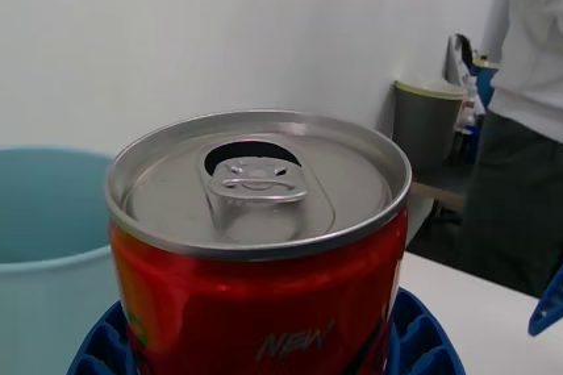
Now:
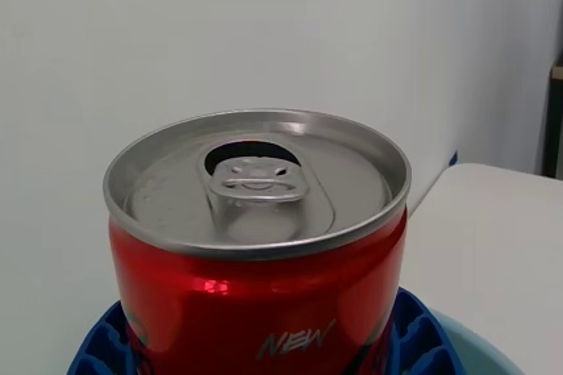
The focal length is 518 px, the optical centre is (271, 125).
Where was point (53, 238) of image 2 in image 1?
out of view
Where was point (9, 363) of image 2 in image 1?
out of view
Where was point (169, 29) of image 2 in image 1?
out of view
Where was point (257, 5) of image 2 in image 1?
out of view
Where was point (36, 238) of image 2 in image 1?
out of view
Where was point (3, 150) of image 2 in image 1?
out of view
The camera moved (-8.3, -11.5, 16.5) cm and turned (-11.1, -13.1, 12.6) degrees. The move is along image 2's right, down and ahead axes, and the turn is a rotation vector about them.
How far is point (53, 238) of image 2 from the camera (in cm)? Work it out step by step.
Same point in image 1: out of view, so can't triangulate
Depth by eye ≈ 25.3 cm
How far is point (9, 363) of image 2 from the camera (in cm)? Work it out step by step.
Same point in image 1: out of view, so can't triangulate
Depth by eye ≈ 24.6 cm
